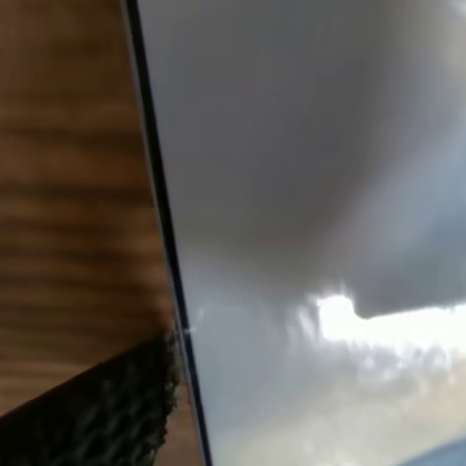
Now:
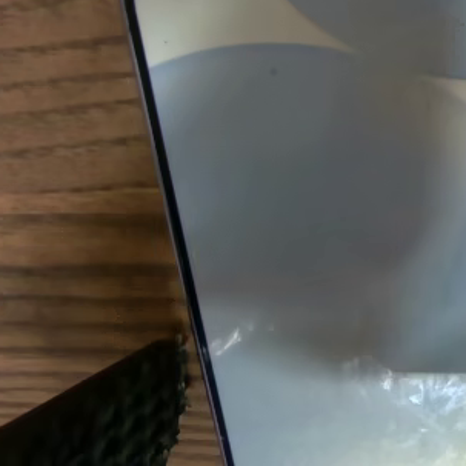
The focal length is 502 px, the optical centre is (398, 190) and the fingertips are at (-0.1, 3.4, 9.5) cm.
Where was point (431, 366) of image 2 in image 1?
[410, 299]
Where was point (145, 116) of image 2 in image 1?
[122, 18]
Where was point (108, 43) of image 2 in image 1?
out of view
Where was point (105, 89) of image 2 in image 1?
out of view
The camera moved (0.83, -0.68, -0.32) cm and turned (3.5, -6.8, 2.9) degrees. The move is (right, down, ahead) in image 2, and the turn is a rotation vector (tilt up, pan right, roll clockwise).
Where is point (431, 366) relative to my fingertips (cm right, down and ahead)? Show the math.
Match in image 1: (410, 299)
Lens distortion: small
Corrected for the turn = (410, 299) rotated by (-3.5, 6.8, -2.9) degrees = (477, 331)
Parallax in x = 477 − 431 = 46 px
Pixels from centre = 477 − 398 = 79 px
Depth = (focal length × move right − pixels from centre × move ahead) ÷ parallax = (502 × 0.83 − 79 × (-0.32)) ÷ 46 = (416.66 − (-25.28)) ÷ 46 = 441.94 ÷ 46 = 9.6 cm
Right of the camera = (x − centre x) × depth ÷ focal length = (431 − 398) × 9.6 ÷ 502 = 0.6 cm
Down from the camera = (y − centre y) × depth ÷ focal length = (366 − 190) × 9.6 ÷ 502 = 3.4 cm
From the fingertips = (right, down, depth) − fingertips = (0.6, 3.4, 9.6) − (-0.1, 3.4, 9.5) = (0.7, 0.0, 0.1) cm
Is that point where the fingertips would close? yes
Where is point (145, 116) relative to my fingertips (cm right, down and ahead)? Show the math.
Match in image 1: (122, 18)
Lens distortion: small
Corrected for the turn = (122, 18) rotated by (-3.5, 6.8, -2.9) degrees = (192, 72)
Parallax in x = 192 − 145 = 47 px
Pixels from centre = 192 − 398 = -206 px
Depth = (focal length × move right − pixels from centre × move ahead) ÷ parallax = (502 × 0.83 − (-206) × (-0.32)) ÷ 47 = (416.66 − 65.92) ÷ 47 = 350.74 ÷ 47 = 7.5 cm
Right of the camera = (x − centre x) × depth ÷ focal length = (145 − 398) × 7.5 ÷ 502 = -3.8 cm
Down from the camera = (y − centre y) × depth ÷ focal length = (116 − 190) × 7.5 ÷ 502 = -1.1 cm
From the fingertips = (right, down, depth) − fingertips = (-3.8, -1.1, 7.5) − (-0.1, 3.4, 9.5) = (-3.7, -4.5, -2.0) cm
Is that point where the fingertips would close? no
